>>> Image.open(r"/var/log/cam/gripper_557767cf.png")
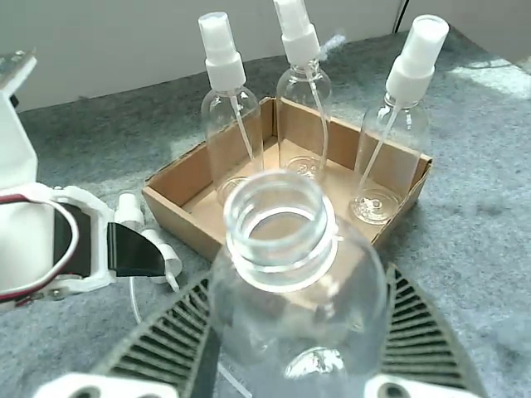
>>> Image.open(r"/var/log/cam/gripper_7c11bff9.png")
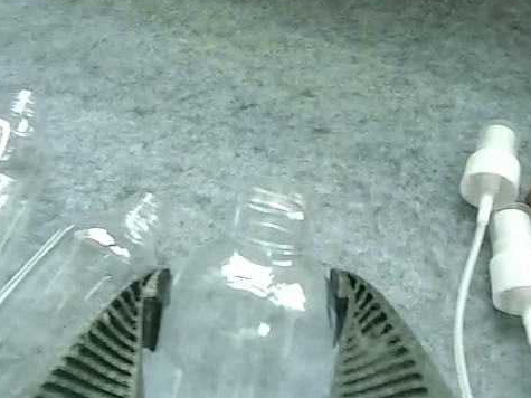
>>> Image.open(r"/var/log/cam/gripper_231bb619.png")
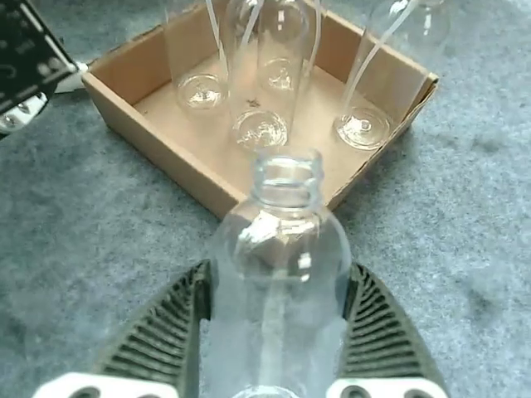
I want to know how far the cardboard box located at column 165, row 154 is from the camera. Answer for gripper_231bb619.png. I'd estimate 20.2 centimetres.
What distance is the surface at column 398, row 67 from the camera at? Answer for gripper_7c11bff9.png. Approximately 28.7 centimetres.
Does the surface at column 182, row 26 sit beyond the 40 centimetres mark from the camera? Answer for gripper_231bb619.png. Nope.
